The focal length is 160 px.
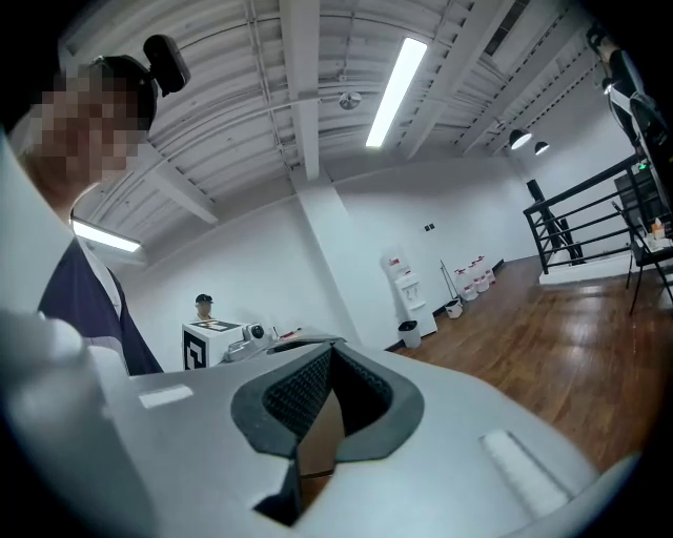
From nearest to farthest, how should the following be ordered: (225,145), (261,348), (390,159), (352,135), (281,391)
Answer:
(281,391) < (261,348) < (225,145) < (352,135) < (390,159)

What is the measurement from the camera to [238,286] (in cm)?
208.2

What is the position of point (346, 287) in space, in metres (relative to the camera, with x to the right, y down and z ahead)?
(0.143, 0.260, 1.951)

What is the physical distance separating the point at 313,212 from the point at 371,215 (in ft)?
3.016

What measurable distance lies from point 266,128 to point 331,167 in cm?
120.6

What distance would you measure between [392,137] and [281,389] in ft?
10.772

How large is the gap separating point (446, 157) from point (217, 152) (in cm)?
427.4

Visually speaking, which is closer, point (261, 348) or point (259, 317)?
point (261, 348)

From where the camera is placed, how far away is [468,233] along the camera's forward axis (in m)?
2.492

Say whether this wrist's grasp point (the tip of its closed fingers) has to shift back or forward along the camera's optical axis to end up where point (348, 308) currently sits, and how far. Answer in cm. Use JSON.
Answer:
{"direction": "forward", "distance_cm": 180.7}

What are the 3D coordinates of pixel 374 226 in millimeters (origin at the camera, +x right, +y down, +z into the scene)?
(615, -619, 2367)

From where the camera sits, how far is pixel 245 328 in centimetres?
17.5

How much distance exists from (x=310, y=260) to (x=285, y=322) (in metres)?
0.935

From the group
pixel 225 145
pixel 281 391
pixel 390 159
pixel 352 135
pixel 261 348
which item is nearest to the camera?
pixel 281 391

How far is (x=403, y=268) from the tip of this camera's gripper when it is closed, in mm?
2120

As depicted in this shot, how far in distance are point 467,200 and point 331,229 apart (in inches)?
118.21

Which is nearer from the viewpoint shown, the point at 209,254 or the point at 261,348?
the point at 261,348

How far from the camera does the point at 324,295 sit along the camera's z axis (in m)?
2.158

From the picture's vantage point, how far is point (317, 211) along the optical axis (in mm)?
2071

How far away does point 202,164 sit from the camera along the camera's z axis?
4.452ft

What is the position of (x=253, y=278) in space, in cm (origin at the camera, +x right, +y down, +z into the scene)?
(-115.3, 17.8, 211.4)

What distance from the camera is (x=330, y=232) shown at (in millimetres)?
2041

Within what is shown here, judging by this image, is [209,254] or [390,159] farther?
[390,159]

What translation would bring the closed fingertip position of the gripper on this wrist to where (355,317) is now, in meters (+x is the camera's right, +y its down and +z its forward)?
(0.267, 0.586, 1.799)

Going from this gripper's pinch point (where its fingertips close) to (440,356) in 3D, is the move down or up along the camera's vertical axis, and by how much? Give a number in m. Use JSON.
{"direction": "down", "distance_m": 0.898}

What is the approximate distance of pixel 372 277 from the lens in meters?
2.008

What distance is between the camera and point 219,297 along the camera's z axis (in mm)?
2037
